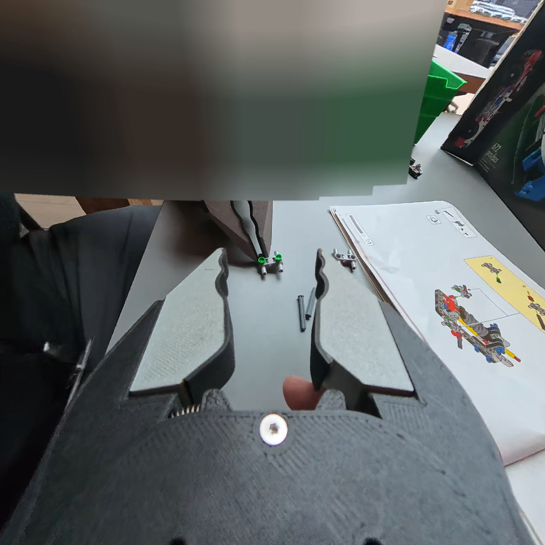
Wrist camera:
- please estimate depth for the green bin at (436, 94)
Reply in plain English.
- The green bin at (436, 94) is at a depth of 14.7 inches.
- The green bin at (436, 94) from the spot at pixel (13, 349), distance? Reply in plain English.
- The vector from the green bin at (436, 94) to the spot at pixel (13, 349) has a length of 24.4 inches.
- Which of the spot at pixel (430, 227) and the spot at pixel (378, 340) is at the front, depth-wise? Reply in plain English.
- Comparing the spot at pixel (430, 227) with the spot at pixel (378, 340), the nearer to the camera is the spot at pixel (378, 340).
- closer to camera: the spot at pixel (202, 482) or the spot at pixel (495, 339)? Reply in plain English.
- Between the spot at pixel (202, 482) and the spot at pixel (495, 339), the one more in the foreground is the spot at pixel (202, 482).
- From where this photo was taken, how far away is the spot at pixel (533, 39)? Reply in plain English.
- The spot at pixel (533, 39) has a depth from the camera of 12.7 inches.
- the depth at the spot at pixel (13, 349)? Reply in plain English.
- The depth at the spot at pixel (13, 349) is 7.1 inches.
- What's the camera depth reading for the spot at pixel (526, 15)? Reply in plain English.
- The spot at pixel (526, 15) sits 95.4 inches from the camera.
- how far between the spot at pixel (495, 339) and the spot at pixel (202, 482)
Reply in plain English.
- In the real scene, the spot at pixel (495, 339) and the spot at pixel (202, 482) are separated by 10.4 inches, point to point.
